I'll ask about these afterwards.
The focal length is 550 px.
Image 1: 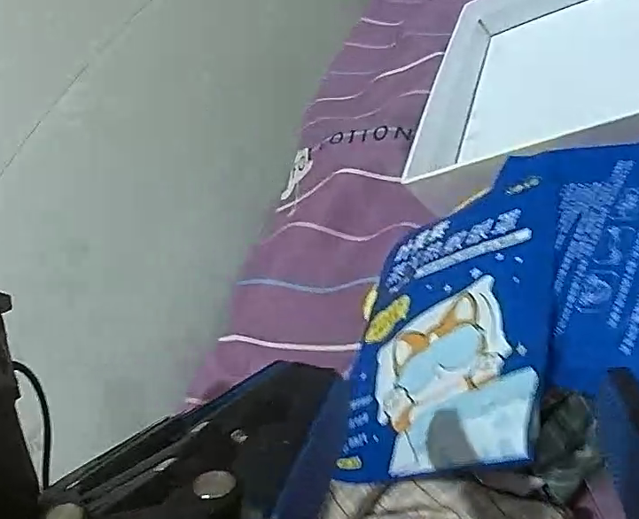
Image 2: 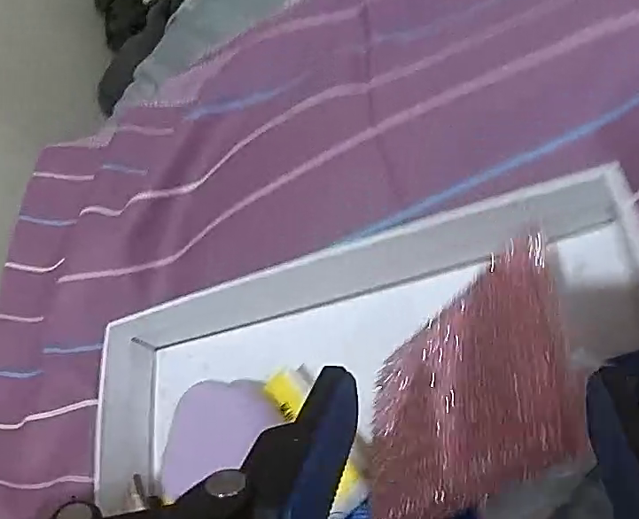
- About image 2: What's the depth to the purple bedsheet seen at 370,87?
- Around 27.1cm
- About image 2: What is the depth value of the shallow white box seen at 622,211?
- Around 16.6cm
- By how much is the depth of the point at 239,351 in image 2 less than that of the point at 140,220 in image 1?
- 27.3cm
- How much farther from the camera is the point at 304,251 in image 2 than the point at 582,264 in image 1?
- 10.1cm
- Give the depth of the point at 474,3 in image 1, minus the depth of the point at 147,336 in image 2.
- 9.6cm
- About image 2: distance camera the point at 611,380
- Around 9.1cm
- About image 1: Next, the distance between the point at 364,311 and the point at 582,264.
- Around 14.8cm
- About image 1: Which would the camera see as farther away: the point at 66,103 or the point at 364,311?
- The point at 66,103
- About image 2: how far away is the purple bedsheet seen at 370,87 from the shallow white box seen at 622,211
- Around 15.0cm
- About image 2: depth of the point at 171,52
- Around 51.2cm
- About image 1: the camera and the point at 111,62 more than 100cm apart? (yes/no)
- No
